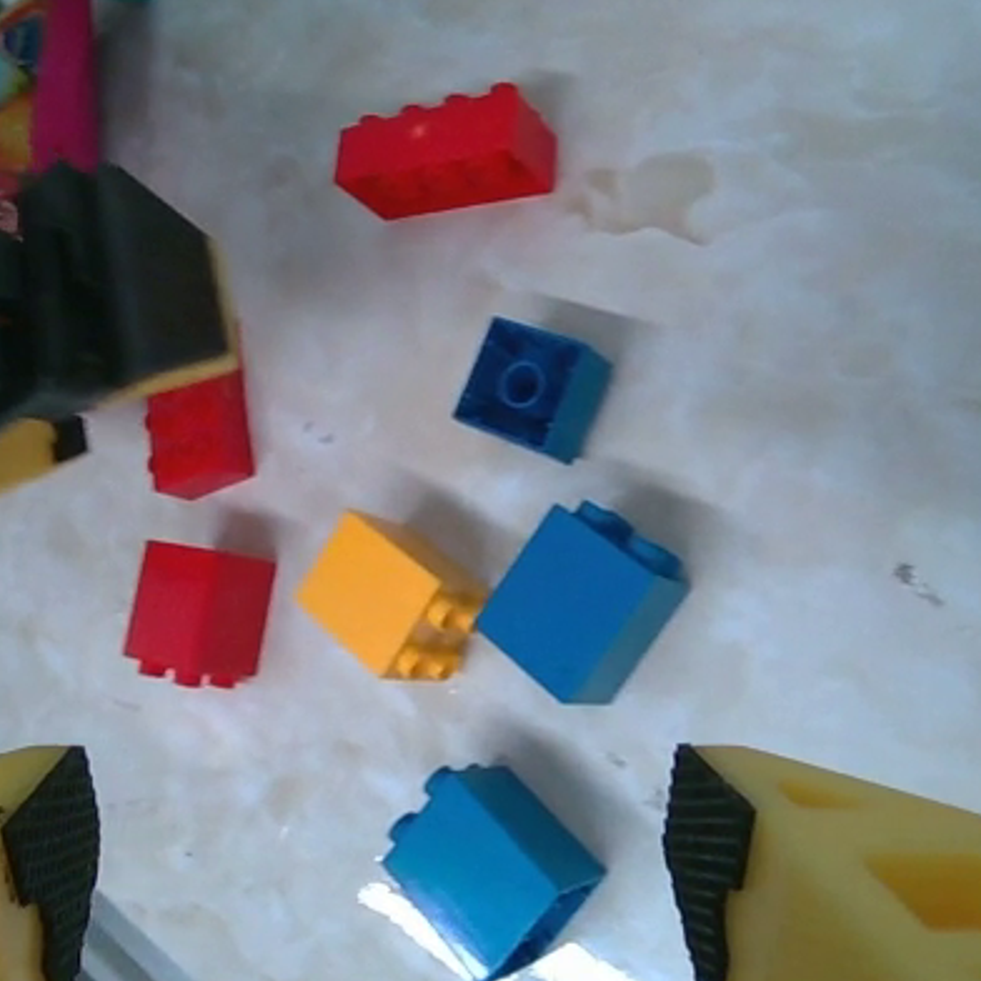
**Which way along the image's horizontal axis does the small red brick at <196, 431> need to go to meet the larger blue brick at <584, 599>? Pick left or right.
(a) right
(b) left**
a

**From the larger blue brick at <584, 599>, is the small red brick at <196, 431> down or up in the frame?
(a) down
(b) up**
b

